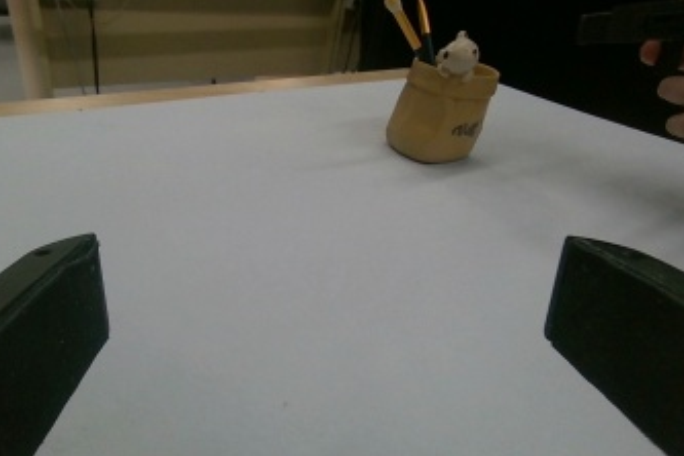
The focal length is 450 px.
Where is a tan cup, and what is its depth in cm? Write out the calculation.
Location: (438, 116)
Opposite edges: (420, 162), (454, 76)
Span in the image = √((454 - 420)² + (162 - 76)²) = 92 px
Real span ≈ 7.3 cm
Distance = focal length × real span / span in the image = 450 × 7.3 / 92 = 35.7 cm
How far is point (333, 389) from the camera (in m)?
0.188
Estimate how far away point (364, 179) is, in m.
0.357
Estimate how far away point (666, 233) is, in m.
0.342
